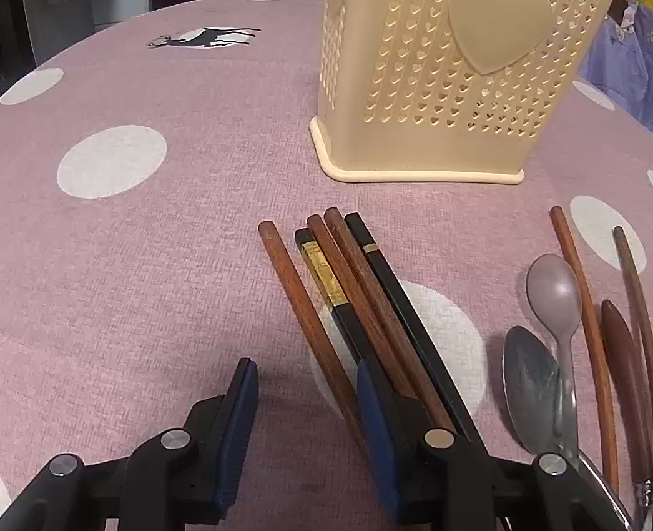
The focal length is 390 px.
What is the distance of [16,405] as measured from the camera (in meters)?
0.103

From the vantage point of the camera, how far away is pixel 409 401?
9.6 centimetres

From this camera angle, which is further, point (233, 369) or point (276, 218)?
point (276, 218)

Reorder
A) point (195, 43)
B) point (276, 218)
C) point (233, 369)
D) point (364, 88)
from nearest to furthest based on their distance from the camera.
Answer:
point (233, 369) → point (364, 88) → point (276, 218) → point (195, 43)

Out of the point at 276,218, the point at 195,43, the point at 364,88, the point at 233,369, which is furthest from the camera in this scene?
the point at 195,43

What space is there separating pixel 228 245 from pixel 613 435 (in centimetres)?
19.2

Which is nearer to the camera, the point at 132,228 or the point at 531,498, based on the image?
the point at 531,498

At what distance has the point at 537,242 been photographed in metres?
0.189

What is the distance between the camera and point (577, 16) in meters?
0.123

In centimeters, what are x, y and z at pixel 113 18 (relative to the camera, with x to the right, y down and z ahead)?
(-50.6, -60.3, 67.7)

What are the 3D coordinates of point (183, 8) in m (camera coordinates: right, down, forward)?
(-0.178, -0.331, 0.386)

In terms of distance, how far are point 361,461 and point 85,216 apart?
6.53 inches

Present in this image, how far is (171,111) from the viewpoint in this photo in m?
0.224

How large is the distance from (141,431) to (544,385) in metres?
0.143

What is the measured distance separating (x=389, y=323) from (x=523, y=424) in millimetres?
64

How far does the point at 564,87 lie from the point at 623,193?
0.149 metres

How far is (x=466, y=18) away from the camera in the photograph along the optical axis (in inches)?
4.98

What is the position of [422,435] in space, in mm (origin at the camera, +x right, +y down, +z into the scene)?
(23, 39, 81)

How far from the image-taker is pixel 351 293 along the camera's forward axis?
0.147 metres

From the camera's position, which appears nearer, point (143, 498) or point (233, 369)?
point (143, 498)

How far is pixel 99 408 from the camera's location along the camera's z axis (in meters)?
0.111

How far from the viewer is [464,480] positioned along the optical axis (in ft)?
0.209

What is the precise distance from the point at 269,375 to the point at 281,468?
0.033m
